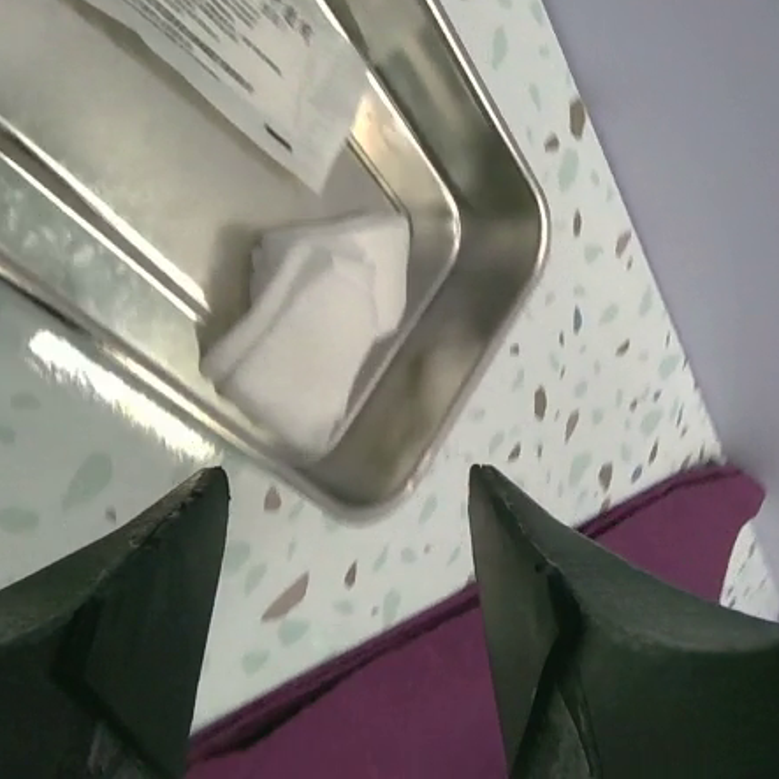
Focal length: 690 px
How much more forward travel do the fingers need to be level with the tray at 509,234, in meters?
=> 0.166
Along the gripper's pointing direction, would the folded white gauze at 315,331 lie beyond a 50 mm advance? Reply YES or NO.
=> YES
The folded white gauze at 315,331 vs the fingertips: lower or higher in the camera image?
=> higher
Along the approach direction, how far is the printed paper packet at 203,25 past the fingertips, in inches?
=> 5.8
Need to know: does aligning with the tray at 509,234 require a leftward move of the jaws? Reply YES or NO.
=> NO
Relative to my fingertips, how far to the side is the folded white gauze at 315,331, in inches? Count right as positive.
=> -0.7
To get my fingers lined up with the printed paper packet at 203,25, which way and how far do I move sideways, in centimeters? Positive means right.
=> -5.1
